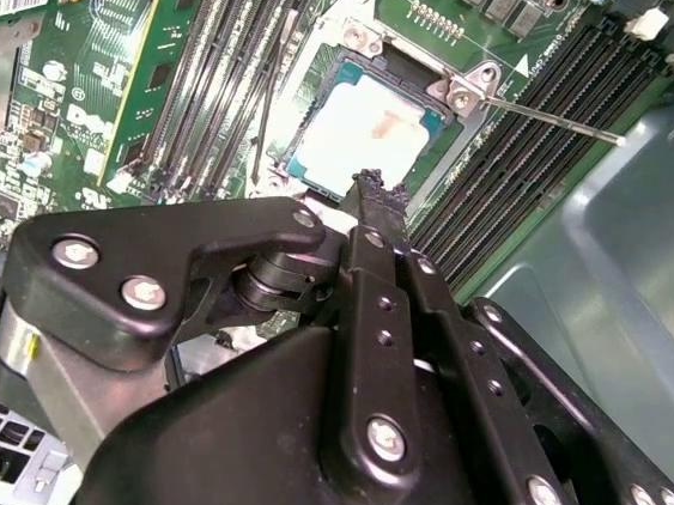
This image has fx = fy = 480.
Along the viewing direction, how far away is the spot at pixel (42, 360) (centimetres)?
6.9

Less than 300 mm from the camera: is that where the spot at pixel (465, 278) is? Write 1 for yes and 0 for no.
1

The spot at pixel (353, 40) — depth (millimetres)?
169

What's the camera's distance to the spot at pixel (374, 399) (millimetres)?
68

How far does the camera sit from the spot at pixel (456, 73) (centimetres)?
17.8

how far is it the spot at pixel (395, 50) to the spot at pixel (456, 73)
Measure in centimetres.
2.5

